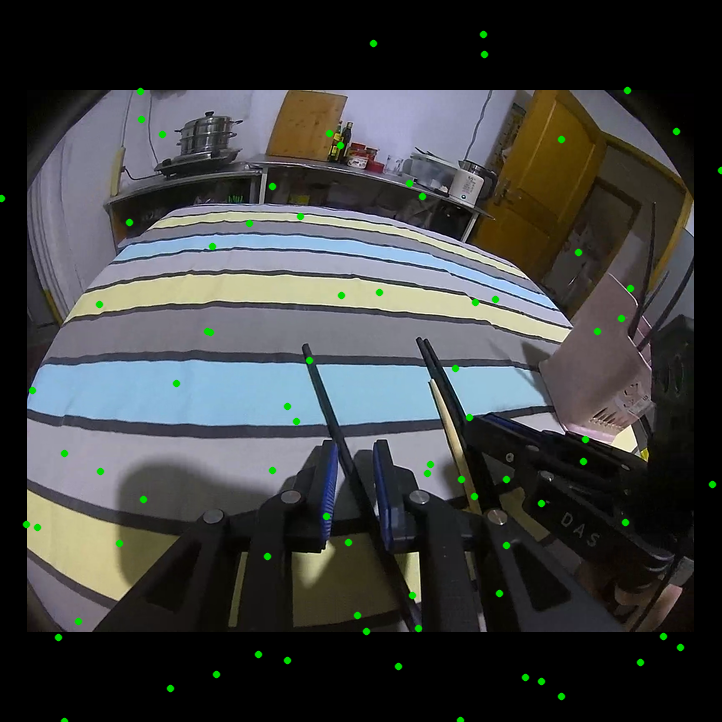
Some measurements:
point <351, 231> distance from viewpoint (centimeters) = 31.5
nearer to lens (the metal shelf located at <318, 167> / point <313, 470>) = point <313, 470>
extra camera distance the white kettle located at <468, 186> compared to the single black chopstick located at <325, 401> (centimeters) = 70.2
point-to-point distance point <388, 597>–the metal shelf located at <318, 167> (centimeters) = 111.9
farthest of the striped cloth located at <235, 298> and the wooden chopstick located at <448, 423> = striped cloth
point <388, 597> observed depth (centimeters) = 8.7
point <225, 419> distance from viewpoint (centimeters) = 12.2
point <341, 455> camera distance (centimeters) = 12.8
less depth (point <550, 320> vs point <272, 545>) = point <272, 545>
